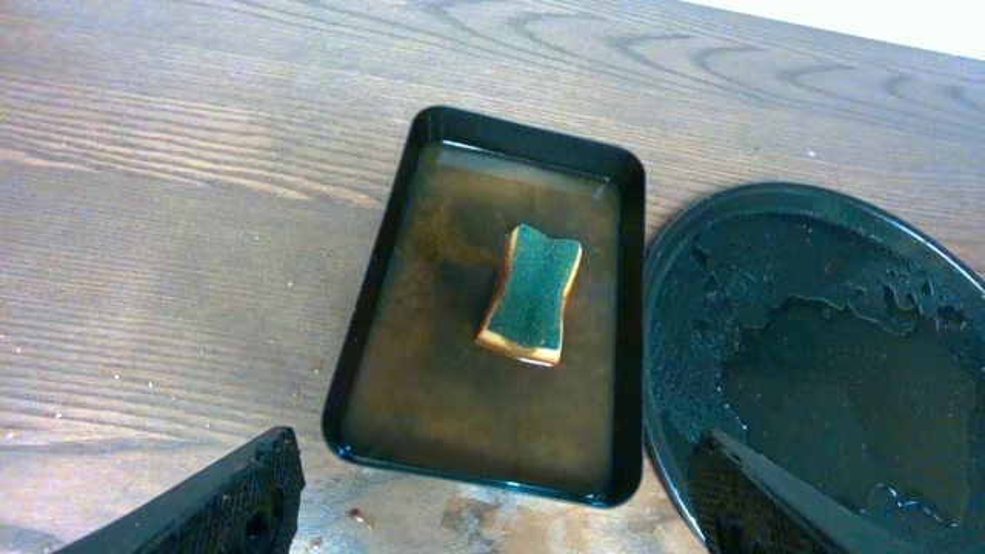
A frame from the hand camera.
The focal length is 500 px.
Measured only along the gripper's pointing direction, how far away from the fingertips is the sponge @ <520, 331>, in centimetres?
Roughly 20.7 centimetres
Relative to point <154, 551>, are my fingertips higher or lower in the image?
Higher
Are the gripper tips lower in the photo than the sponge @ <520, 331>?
Yes
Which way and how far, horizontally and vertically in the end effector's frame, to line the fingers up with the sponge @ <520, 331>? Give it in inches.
Right 0.6 inches, down 4.0 inches
